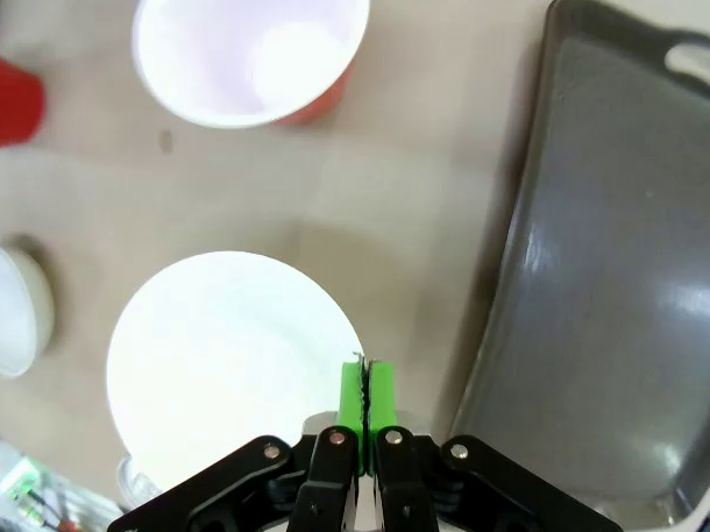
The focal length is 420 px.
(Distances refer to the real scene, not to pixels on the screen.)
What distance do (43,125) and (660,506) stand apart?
0.652 m

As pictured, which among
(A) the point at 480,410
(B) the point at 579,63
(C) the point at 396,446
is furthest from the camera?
(A) the point at 480,410

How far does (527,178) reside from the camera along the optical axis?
24.3 cm

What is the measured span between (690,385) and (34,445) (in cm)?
64.3

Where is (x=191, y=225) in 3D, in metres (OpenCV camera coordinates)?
(-0.111, -0.028, 0.272)

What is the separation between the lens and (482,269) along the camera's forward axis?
0.858 feet

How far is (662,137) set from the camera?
0.752ft

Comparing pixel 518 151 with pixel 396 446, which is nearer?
pixel 396 446

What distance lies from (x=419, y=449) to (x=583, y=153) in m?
0.224

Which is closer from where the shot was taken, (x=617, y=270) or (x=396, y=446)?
(x=396, y=446)

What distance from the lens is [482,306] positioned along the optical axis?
0.875 feet

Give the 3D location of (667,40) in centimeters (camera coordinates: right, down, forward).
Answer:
(20.8, -15.3, 19.7)

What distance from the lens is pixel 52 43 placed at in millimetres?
253

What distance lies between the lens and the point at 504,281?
10.08 inches

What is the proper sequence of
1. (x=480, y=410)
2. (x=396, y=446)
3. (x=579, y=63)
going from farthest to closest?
(x=480, y=410)
(x=579, y=63)
(x=396, y=446)

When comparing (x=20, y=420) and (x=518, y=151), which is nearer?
(x=518, y=151)

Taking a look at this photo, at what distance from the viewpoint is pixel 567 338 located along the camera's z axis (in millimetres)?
264

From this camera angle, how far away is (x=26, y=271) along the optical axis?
10.28 inches

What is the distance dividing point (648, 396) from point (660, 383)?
0.014 meters

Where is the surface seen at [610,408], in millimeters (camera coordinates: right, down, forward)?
(197, 109, 272)

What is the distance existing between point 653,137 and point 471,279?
0.544 ft

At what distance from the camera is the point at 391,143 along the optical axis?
25.1cm

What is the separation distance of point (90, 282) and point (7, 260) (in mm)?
76
